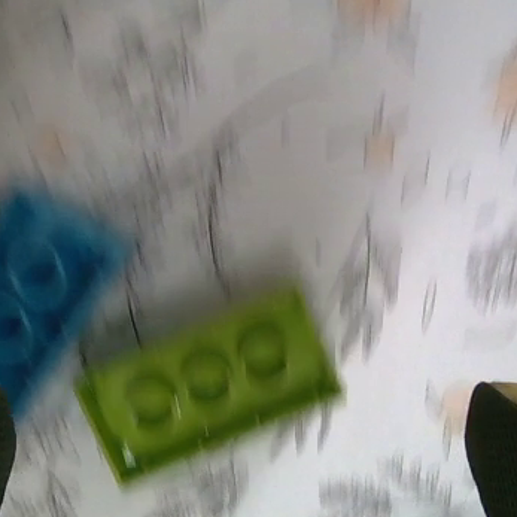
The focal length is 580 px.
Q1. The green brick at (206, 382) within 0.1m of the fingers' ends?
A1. yes

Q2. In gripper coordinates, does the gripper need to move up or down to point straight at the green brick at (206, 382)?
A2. down

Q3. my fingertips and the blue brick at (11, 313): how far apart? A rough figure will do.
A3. 0.07m

